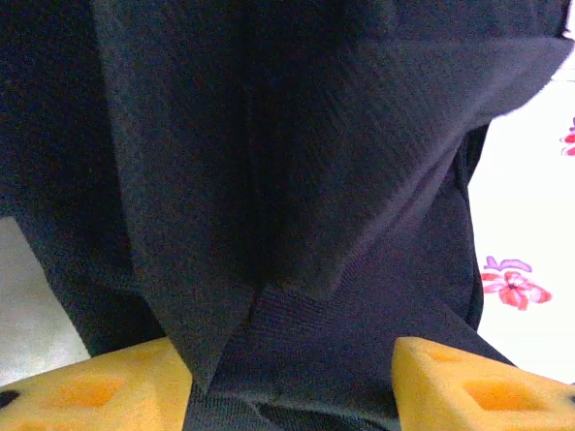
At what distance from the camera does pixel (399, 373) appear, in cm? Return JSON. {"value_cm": 8.8}
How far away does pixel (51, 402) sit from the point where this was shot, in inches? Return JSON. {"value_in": 2.5}
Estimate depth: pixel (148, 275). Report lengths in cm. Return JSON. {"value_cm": 6.3}
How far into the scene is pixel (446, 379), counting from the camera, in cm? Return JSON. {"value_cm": 6.9}
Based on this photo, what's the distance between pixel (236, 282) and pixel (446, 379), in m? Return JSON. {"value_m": 0.044}
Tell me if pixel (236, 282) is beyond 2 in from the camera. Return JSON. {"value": true}
